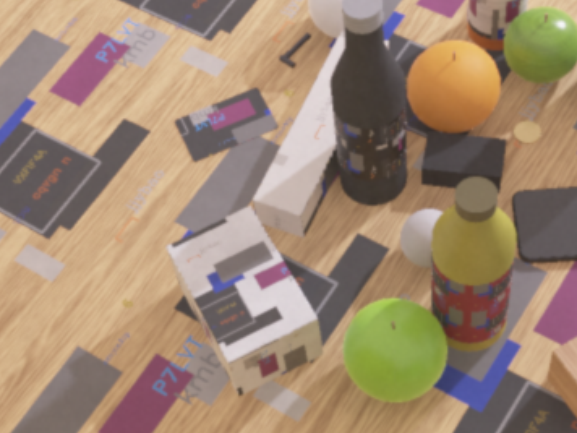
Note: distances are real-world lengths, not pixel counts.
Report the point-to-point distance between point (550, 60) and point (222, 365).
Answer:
0.394 m
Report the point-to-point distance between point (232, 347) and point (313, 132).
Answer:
0.233 m
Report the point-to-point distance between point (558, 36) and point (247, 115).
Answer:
0.289 m
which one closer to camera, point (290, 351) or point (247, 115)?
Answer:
point (290, 351)
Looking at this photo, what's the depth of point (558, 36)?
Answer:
1.107 m
